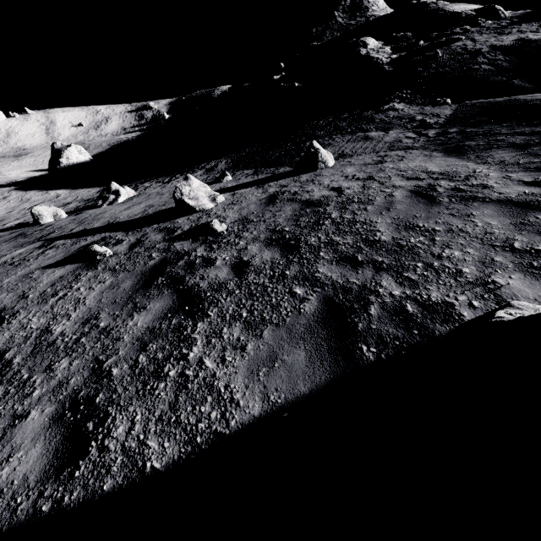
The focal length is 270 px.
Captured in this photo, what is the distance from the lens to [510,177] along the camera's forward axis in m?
5.70

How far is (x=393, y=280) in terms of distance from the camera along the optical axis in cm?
374

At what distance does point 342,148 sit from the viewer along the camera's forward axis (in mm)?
13266

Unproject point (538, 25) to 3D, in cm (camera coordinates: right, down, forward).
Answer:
(2260, -2061, 2278)

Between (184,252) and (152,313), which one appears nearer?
(152,313)

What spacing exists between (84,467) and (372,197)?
665 centimetres

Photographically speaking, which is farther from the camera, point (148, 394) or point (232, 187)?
point (232, 187)

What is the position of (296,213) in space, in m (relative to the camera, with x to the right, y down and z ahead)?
(0.64, -1.41, 6.68)

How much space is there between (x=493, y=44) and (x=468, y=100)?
10349 millimetres

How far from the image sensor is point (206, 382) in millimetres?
3084

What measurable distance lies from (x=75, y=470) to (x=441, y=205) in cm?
656

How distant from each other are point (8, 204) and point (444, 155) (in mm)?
32599

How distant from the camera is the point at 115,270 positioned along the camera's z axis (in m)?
6.21

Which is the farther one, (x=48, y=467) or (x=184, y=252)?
(x=184, y=252)

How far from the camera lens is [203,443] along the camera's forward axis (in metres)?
2.53

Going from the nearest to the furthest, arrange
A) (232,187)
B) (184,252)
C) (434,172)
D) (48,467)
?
(48,467), (184,252), (434,172), (232,187)

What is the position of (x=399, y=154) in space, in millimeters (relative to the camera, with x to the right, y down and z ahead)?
(4728, -4263, 9922)

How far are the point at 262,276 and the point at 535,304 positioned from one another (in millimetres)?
3458

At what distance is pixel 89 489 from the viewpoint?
7.88ft

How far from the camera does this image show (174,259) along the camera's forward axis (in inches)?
238

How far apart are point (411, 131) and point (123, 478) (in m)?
15.7

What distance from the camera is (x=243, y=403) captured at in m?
2.78

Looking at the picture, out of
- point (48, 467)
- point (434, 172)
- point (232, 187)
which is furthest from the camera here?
point (232, 187)
